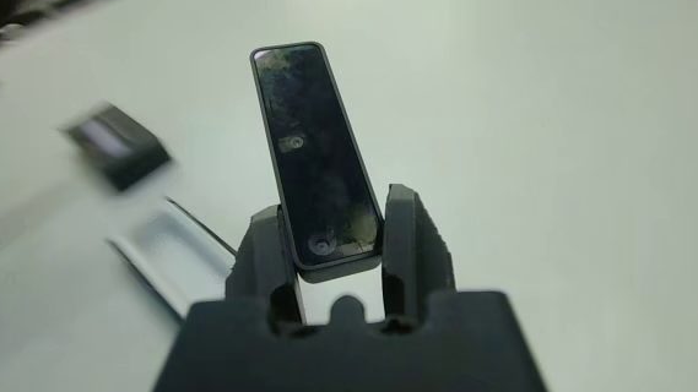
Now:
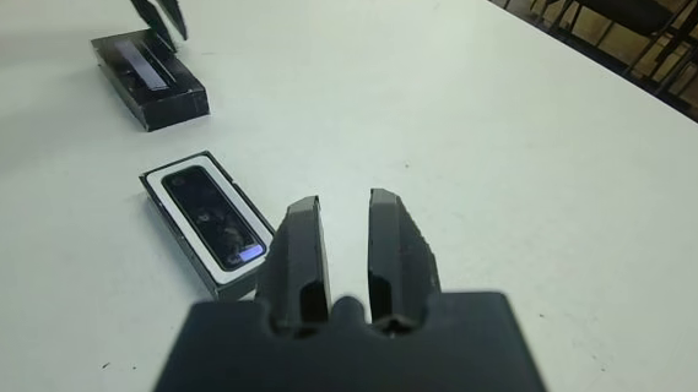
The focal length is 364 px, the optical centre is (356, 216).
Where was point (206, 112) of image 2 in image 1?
[166, 159]
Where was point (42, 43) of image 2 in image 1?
[22, 147]
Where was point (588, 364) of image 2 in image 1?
[627, 295]
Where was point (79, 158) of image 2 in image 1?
[62, 239]
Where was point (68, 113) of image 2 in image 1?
[49, 201]
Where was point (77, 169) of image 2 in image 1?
[62, 249]
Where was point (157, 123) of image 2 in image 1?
[125, 183]
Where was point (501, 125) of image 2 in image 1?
[471, 70]
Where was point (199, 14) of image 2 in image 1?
[155, 72]
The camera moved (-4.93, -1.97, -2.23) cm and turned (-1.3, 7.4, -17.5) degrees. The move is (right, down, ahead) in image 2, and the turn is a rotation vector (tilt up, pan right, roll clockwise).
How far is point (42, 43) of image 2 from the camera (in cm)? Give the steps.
In image 1: (22, 147)
Lens distortion: small
Corrected for the turn = (22, 147) rotated by (1.3, -7.4, 17.5) degrees = (-34, 9)
Parallax in x = -34 − 42 = -76 px
Pixels from centre = -34 − 356 = -390 px
Depth = (focal length × move right − pixels from centre × move ahead) / parallax = (364 × (-4.93) − (-390) × (-2.23)) / (-76) = (-1794.52 − 869.7) / (-76) = -2664.22 / (-76) = 35.1 cm
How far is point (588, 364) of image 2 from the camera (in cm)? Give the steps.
In image 1: (627, 295)
Lens distortion: small
Corrected for the turn = (627, 295) rotated by (1.3, -7.4, 17.5) degrees = (528, 345)
Parallax in x = 528 − 588 = -60 px
Pixels from centre = 528 − 356 = 172 px
Depth = (focal length × move right − pixels from centre × move ahead) / parallax = (364 × (-4.93) − 172 × (-2.23)) / (-60) = (-1794.52 − (-383.56)) / (-60) = -1410.96 / (-60) = 23.5 cm
